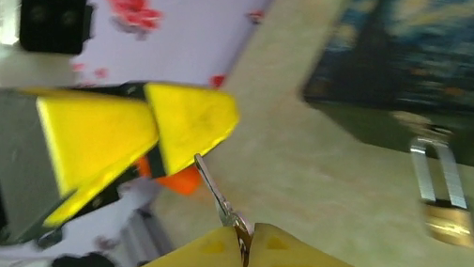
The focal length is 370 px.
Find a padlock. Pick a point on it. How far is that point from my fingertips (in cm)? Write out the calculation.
Where the fingertips would meet: at (244, 246), depth ≈ 9.3 cm
Padlock: at (448, 219), depth ≈ 23.5 cm
Forward = object depth - fingertip depth = 23.5 - 9.3 = 14.2 cm
Right of the fingertips ≈ 13.5 cm
Down from the fingertips ≈ 3.9 cm
Distance = √(forward² + right² + down²) = √(14.2² + 13.5² + 3.9²) = 20.0 cm
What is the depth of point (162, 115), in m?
0.216
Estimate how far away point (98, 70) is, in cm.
71.4
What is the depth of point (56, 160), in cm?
12.1
